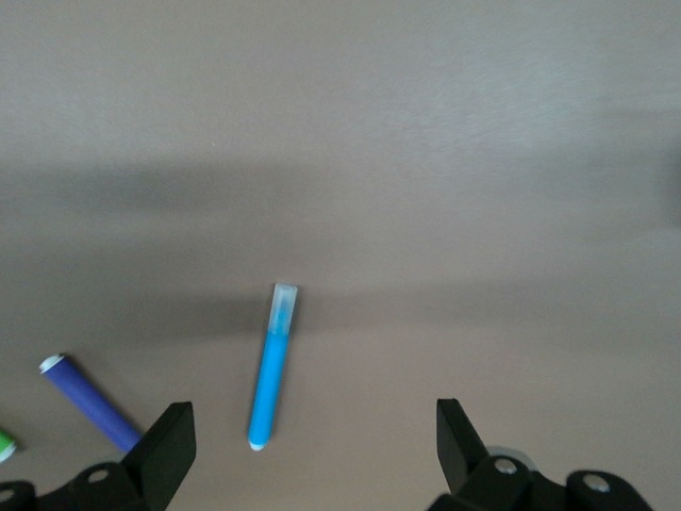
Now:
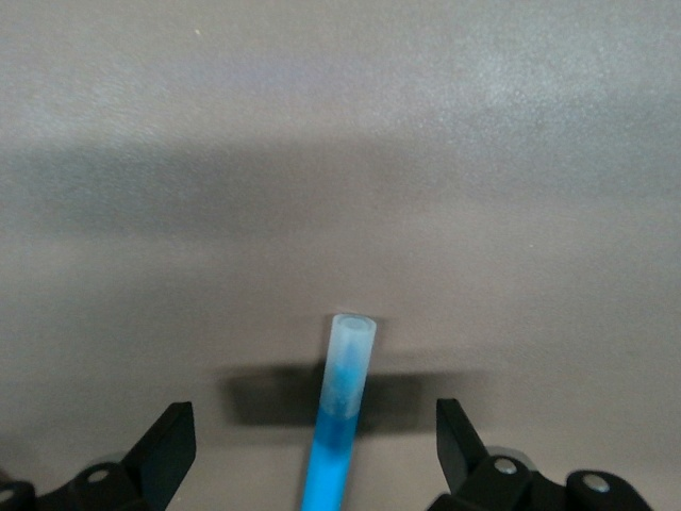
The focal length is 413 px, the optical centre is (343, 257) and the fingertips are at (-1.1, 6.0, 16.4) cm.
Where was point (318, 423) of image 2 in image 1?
[268, 338]
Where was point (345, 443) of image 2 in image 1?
[281, 348]
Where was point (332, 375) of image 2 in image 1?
[274, 315]
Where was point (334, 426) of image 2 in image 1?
[276, 340]
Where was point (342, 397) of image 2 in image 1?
[280, 326]
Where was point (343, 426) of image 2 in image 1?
[281, 339]
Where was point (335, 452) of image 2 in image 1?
[276, 352]
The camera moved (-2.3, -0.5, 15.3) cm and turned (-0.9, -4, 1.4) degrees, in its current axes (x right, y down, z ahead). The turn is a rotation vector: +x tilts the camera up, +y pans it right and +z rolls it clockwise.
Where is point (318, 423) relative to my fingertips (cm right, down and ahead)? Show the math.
Match in image 1: (268, 338)
Lens distortion: small
Without the rotation = (268, 338) rotated by (0.9, 4, -1.4) degrees = (300, 332)
Shift in y = 332 - 423 = -91 px
Pixels from centre = 332 - 257 = 75 px
Depth = (focal length * move down - pixels from centre * move ahead) / shift = (413 * (-0.5) - 75 * 15.3) / (-91) = (-206.5 - 1147.5) / (-91) = -1354 / (-91) = 14.9 cm
Right of the camera = (x - centre x) * depth / focal length = (318 - 343) * 14.9 / 413 = -0.9 cm
Down from the camera = (y - centre y) * depth / focal length = (423 - 257) * 14.9 / 413 = 6.0 cm
From the fingertips = (right, down, depth) - fingertips = (-0.9, 6.0, 14.9) - (-1.1, 6.0, 16.4) = (0.2, 0.0, -1.5) cm
Is that point where the fingertips would close? yes
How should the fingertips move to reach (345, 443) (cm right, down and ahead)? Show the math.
Match in image 1: (281, 348)
Lens distortion: small
Without the rotation = (281, 348) rotated by (0.9, 4, -1.4) degrees = (313, 342)
Shift in y = 342 - 443 = -101 px
Pixels from centre = 342 - 257 = 85 px
Depth = (focal length * move down - pixels from centre * move ahead) / shift = (413 * (-0.5) - 85 * 15.3) / (-101) = (-206.5 - 1300.5) / (-101) = -1507 / (-101) = 14.9 cm
Right of the camera = (x - centre x) * depth / focal length = (345 - 343) * 14.9 / 413 = 0.1 cm
Down from the camera = (y - centre y) * depth / focal length = (443 - 257) * 14.9 / 413 = 6.7 cm
From the fingertips = (right, down, depth) - fingertips = (0.1, 6.7, 14.9) - (-1.1, 6.0, 16.4) = (1.2, 0.7, -1.5) cm
Is that point where the fingertips would close? yes
